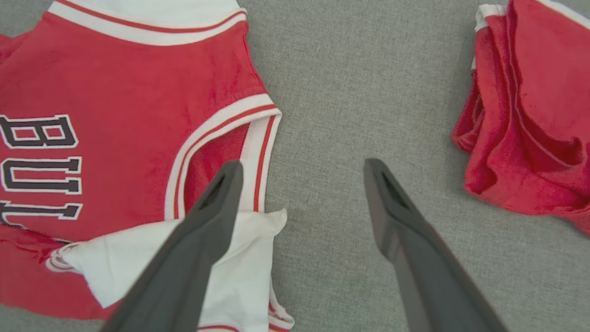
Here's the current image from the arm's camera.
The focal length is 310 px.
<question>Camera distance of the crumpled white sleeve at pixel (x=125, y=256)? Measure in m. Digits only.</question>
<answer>0.183</answer>
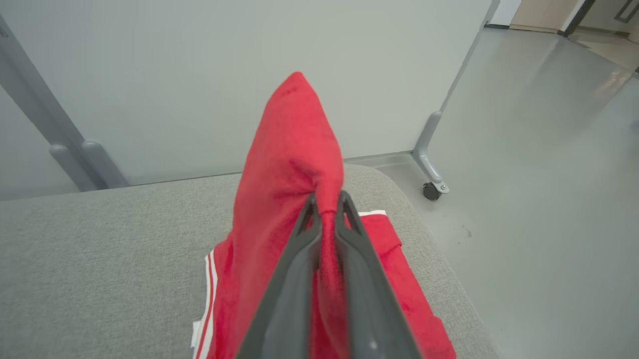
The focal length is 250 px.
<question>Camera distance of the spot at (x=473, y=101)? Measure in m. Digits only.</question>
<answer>1.466</answer>
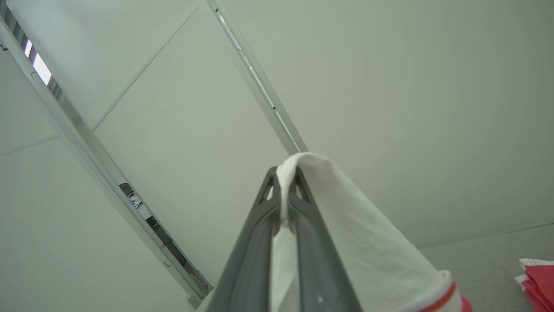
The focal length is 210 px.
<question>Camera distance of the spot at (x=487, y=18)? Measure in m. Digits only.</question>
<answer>0.491</answer>
